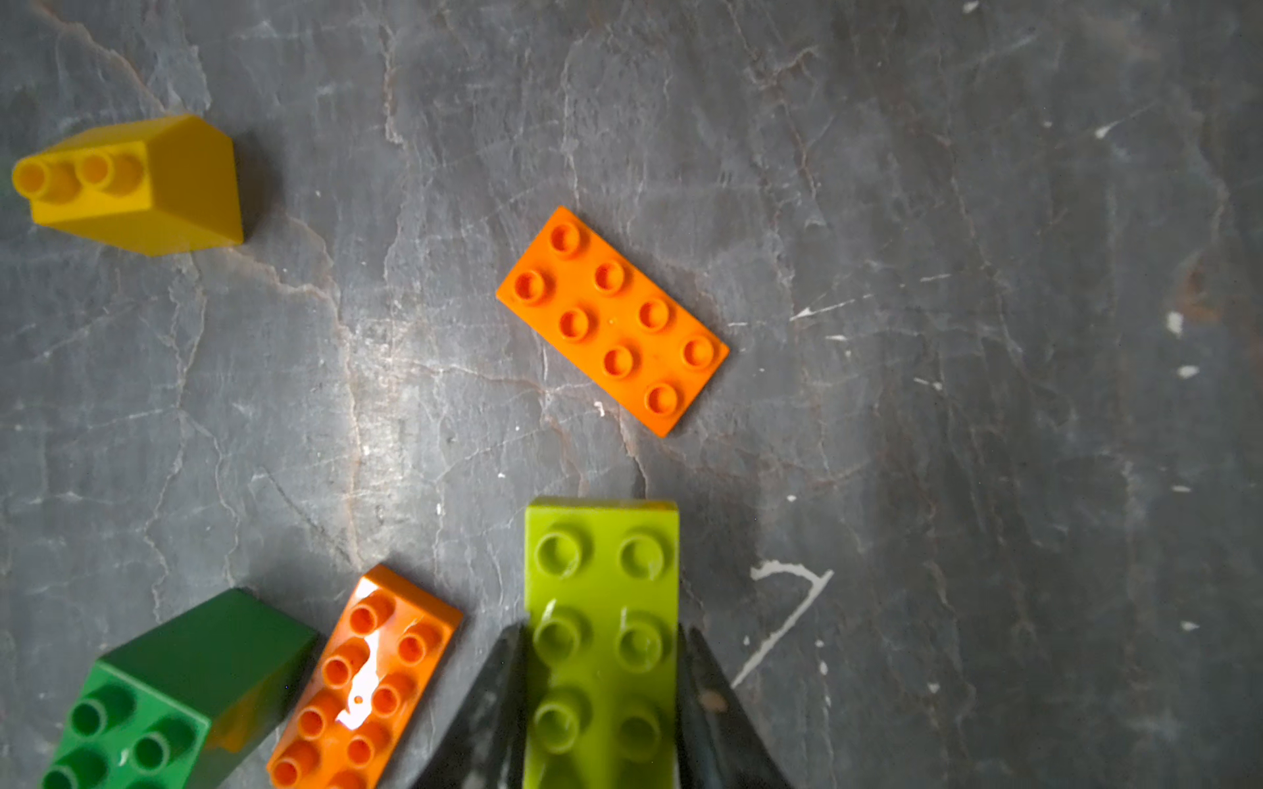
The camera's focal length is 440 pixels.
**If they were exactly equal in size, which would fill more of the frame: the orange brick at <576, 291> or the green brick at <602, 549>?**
The green brick.

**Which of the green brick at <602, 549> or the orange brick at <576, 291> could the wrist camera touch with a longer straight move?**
The orange brick.

